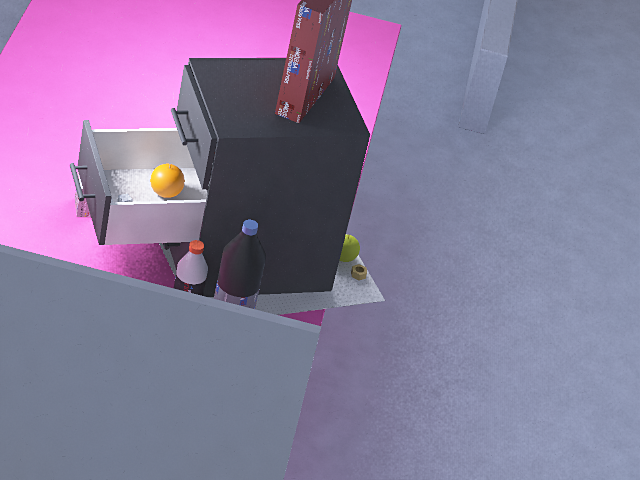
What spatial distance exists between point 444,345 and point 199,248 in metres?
1.379

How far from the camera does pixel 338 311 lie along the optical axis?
16.986ft

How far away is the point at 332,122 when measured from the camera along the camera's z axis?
395.3cm

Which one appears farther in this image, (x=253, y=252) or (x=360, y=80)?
(x=360, y=80)

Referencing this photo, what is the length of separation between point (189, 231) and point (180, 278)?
10.5 centimetres

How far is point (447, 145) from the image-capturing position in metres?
5.865

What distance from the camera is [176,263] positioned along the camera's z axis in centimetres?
415.1

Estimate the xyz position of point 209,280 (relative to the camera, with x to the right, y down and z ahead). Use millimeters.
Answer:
(-235, 86, 4087)

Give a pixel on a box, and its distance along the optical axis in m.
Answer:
[311, 55], 3.825 m

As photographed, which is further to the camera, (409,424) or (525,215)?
(525,215)

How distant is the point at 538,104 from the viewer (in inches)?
241.39

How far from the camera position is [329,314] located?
5161 millimetres

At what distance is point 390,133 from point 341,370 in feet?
3.603

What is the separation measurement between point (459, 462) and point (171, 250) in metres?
1.065

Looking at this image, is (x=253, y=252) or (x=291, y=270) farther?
(x=291, y=270)

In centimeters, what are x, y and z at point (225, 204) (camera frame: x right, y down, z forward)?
(-19.5, -7.3, 395.8)

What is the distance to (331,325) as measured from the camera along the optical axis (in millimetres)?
5128

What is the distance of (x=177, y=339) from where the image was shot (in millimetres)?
3348
